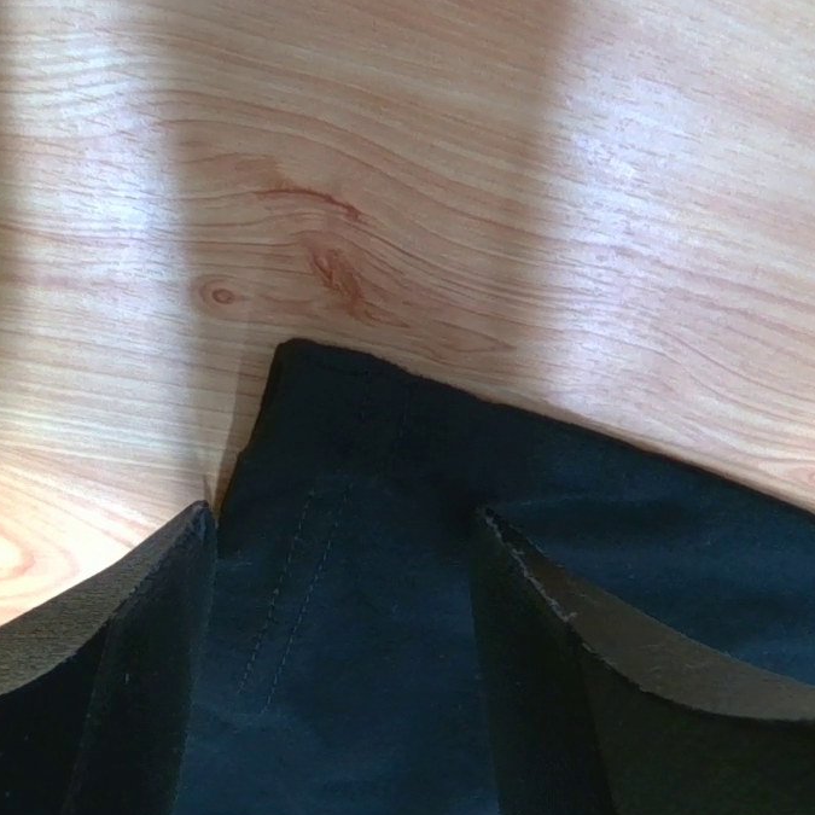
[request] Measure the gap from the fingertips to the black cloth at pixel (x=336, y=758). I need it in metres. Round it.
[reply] Roughly 0.08 metres
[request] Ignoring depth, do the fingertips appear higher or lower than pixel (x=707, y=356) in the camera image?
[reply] Lower
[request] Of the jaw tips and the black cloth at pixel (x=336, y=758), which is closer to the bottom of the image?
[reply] The black cloth at pixel (x=336, y=758)
